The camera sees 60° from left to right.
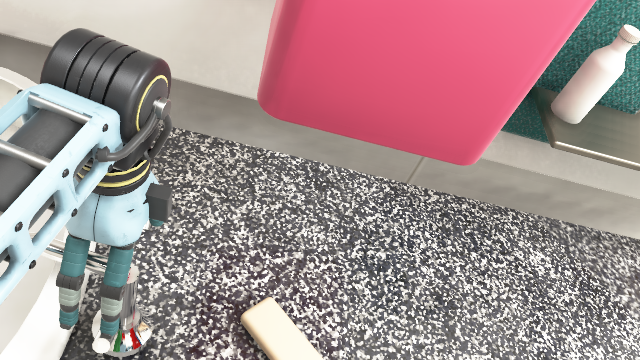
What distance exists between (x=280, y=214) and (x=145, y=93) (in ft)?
1.749

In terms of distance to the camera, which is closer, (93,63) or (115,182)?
(93,63)

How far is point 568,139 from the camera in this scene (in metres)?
0.837

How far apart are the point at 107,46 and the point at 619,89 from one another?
84.2 centimetres

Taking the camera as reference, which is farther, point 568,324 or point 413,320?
point 568,324

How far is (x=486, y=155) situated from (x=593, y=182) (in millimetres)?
239

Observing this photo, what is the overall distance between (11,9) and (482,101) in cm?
74.7

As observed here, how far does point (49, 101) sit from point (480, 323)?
72.3 cm

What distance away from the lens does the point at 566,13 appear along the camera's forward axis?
0.505 meters

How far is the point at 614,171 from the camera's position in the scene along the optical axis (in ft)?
3.564

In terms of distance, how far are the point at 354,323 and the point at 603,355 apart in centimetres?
42.9

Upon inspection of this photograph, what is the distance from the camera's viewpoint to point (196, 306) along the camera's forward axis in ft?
2.429

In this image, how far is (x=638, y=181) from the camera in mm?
1104

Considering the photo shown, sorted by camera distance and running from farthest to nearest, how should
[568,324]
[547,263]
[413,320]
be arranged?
[547,263], [568,324], [413,320]

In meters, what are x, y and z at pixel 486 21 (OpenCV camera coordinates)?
(0.155, -0.148, 0.514)

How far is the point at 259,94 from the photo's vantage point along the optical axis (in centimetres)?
61.3

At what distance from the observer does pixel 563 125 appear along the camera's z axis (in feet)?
2.819

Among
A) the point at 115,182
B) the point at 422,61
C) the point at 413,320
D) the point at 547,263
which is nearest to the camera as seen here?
the point at 115,182

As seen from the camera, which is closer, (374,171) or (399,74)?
(399,74)

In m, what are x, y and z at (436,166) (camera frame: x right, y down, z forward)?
(0.250, -0.029, 1.180)

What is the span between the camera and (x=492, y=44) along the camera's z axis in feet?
1.743

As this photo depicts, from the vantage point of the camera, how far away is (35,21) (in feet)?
2.914

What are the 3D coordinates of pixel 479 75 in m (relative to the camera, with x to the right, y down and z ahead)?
(0.162, -0.106, 0.558)
